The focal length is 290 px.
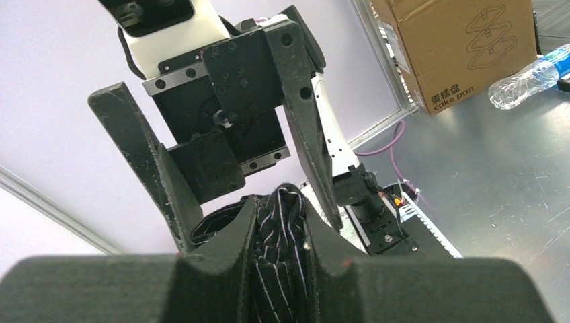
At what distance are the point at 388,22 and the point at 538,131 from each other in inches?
15.05

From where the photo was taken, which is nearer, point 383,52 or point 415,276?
point 415,276

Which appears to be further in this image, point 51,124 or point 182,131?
point 51,124

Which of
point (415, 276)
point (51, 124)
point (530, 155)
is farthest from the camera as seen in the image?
point (51, 124)

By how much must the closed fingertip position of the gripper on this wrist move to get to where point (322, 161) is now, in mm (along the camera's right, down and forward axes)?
(23, -20, 19)

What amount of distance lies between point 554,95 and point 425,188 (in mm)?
327

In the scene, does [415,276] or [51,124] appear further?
[51,124]

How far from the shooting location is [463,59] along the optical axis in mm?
678

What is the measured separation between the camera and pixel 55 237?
0.827 m

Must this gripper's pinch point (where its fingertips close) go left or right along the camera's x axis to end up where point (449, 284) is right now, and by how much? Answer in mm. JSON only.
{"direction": "right", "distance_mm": 20}

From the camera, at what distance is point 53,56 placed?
26.28 inches

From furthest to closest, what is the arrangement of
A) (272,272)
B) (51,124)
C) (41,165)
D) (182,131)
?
(41,165), (51,124), (182,131), (272,272)

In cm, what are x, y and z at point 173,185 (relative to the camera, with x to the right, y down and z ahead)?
(-6.6, 1.2, 16.7)

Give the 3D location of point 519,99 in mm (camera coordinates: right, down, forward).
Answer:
(523, -147, 640)

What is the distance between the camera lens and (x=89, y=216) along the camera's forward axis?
0.885m

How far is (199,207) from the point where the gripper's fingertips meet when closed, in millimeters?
83

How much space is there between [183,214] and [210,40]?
11.0 cm

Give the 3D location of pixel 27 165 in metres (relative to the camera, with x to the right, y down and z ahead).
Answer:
(-0.711, 0.003, 0.783)

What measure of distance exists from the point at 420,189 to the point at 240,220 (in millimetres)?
593

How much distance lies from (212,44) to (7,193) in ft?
3.108

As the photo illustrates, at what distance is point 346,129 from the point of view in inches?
34.34

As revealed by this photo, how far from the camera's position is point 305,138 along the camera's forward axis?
17.0 centimetres

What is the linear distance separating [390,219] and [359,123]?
1.187ft

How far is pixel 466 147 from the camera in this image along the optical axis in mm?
628

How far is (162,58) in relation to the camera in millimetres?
181

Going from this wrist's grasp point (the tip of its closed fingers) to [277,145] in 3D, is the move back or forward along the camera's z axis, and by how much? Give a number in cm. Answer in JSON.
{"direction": "forward", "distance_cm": 7.7}

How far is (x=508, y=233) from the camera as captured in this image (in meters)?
0.456
